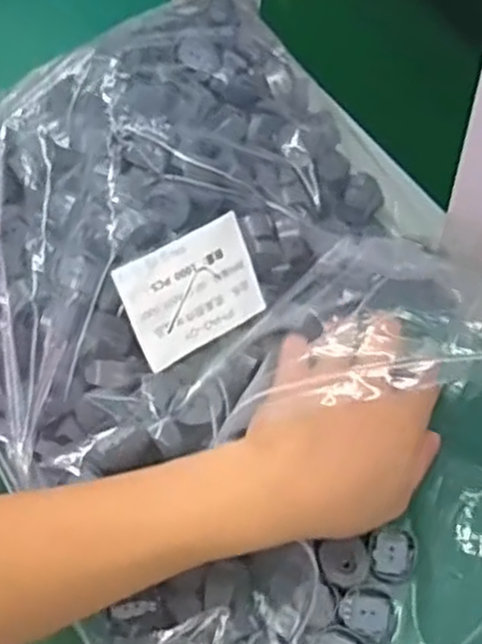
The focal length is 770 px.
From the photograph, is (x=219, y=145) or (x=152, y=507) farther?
(x=219, y=145)

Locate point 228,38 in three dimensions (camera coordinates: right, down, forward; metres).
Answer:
(-0.007, -0.175, 0.506)

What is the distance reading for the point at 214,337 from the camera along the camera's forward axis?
436 mm

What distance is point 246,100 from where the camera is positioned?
49.0cm

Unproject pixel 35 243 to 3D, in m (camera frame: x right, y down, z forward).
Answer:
(-0.111, -0.041, 0.429)

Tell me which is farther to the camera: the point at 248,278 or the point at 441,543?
the point at 248,278

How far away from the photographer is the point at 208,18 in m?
0.52

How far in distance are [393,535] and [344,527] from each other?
0.05 meters

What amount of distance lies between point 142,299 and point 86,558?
5.46 inches

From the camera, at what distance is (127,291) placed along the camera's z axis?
1.317ft

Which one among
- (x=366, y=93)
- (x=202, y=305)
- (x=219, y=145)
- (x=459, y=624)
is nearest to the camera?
(x=459, y=624)

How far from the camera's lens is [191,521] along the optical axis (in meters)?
0.34

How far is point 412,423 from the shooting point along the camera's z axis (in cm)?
38.5

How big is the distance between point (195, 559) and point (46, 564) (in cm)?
6.6

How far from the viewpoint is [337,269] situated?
449 mm

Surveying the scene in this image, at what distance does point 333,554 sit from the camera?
398 millimetres

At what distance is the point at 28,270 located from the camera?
42.3cm

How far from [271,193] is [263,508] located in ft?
0.70

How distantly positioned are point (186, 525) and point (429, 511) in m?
0.15

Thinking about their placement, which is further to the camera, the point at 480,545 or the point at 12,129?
the point at 12,129

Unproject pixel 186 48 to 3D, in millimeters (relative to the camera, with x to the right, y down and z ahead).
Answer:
(-33, -166, 497)

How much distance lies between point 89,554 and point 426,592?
179 mm

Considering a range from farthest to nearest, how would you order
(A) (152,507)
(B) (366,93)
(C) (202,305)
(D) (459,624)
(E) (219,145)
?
(B) (366,93) → (E) (219,145) → (C) (202,305) → (D) (459,624) → (A) (152,507)
